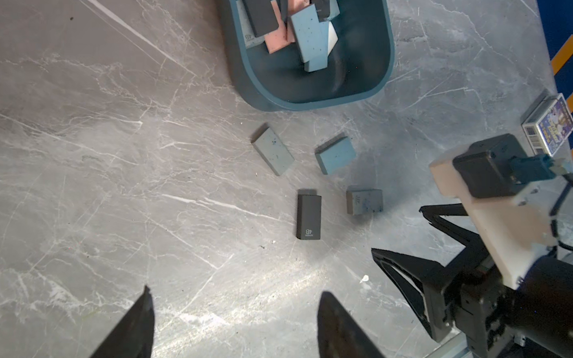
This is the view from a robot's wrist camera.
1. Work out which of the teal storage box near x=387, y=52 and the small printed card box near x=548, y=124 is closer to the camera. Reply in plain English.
The closer one is the teal storage box.
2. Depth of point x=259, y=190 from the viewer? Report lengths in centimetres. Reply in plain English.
It's 29.0 cm away.
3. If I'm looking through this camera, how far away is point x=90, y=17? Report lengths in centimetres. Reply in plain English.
Looks like 20.8 cm.
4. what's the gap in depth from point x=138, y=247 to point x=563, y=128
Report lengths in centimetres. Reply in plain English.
Point x=563, y=128 is farther by 28.5 cm.
